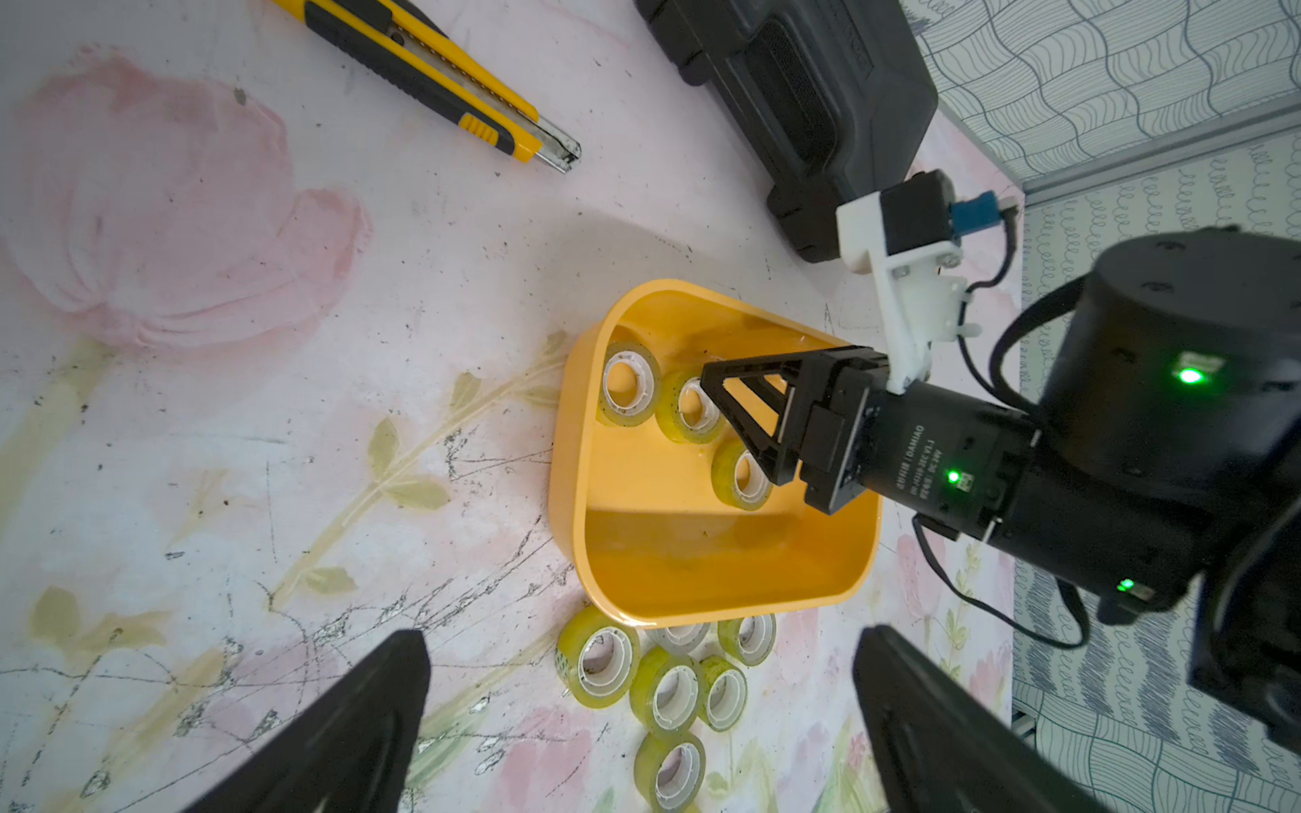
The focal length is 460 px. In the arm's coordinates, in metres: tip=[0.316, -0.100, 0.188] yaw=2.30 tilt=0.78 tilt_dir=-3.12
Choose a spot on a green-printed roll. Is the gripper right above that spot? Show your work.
Green-printed roll: pixel (747, 636)
Where the gripper would land: (467, 529)
Gap right in the image ~ 0.201 m
Gap up in the image ~ -0.093 m
Image right, in the arm's axes = (cos(yaw), sin(yaw)) = (cos(2.30), sin(2.30)) = (-0.666, 0.746)
Image up, in the arm's axes = (-sin(yaw), cos(yaw)) = (-0.746, -0.666)
Move = gap right * image right + gap up * image up = 0.201 * (-0.666, 0.746) + (-0.093) * (-0.746, -0.666) = (-0.064, 0.212) m
Target = tip + move = (0.316, -0.100) + (-0.064, 0.212) = (0.252, 0.112) m
Distance to move = sqrt((-0.064)**2 + 0.212**2) = 0.221 m
Lined up (within 0.02 m)? 0.221 >= 0.02, so no
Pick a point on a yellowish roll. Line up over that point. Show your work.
Yellowish roll: pixel (630, 374)
Where the gripper would land: (467, 529)
Gap right in the image ~ 0.091 m
Gap up in the image ~ 0.081 m
Image right, in the arm's axes = (cos(yaw), sin(yaw)) = (cos(2.30), sin(2.30)) = (-0.666, 0.746)
Image up, in the arm's axes = (-sin(yaw), cos(yaw)) = (-0.746, -0.666)
Move = gap right * image right + gap up * image up = 0.091 * (-0.666, 0.746) + 0.081 * (-0.746, -0.666) = (-0.121, 0.014) m
Target = tip + move = (0.316, -0.100) + (-0.121, 0.014) = (0.195, -0.086) m
Distance to move = sqrt((-0.121)**2 + 0.014**2) = 0.122 m
Lined up before the move (within 0.02 m)? 0.122 >= 0.02, so no
